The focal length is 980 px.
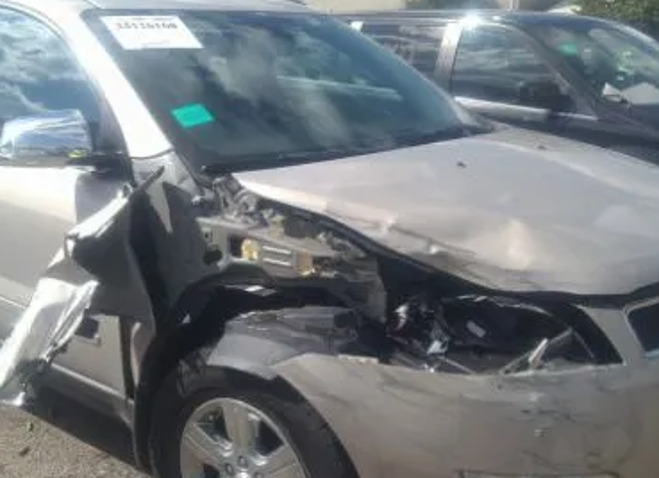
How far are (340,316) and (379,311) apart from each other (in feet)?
0.35

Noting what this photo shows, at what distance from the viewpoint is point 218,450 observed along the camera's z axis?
2.87 m

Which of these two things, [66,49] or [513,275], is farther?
[66,49]

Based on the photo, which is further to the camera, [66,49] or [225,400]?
[66,49]

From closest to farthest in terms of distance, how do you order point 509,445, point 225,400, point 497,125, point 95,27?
point 509,445, point 225,400, point 95,27, point 497,125

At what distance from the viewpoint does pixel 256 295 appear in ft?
9.21

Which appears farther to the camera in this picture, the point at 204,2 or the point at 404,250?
the point at 204,2

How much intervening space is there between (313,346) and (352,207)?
43cm

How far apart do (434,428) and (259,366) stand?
51cm

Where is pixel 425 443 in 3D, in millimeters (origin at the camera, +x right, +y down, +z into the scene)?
(236, 501, 2387)

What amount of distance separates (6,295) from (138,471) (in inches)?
33.4

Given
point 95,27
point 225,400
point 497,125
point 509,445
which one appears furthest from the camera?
point 497,125

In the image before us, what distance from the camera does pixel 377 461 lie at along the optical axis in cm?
244

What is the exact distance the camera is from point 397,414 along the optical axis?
2.41 m

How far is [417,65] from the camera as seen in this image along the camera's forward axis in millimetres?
7358

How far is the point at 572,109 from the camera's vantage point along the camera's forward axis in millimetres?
6536

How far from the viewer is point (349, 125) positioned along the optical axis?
11.8 ft

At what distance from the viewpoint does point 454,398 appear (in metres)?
2.37

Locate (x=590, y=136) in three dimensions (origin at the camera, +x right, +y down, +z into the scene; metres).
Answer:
(1.69, -0.66, 6.41)

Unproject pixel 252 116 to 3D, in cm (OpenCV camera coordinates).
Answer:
(-26, -42, 338)

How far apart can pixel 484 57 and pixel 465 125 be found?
3226 millimetres

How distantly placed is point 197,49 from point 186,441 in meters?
1.44

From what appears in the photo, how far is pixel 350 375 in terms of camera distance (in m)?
2.46
